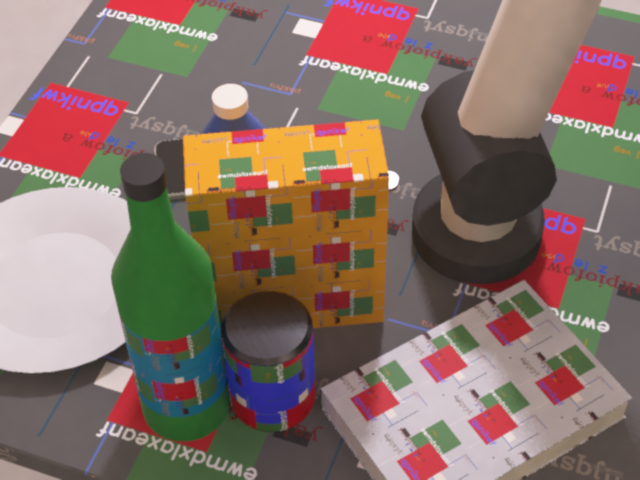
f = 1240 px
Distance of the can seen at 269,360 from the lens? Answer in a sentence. I'd say 973 millimetres.
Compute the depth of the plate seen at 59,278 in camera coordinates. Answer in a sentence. The camera is 1161 millimetres from the plate seen at 59,278.
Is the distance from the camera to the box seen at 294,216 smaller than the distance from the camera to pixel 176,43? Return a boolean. true
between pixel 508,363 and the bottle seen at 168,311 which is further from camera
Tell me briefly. Pixel 508,363.
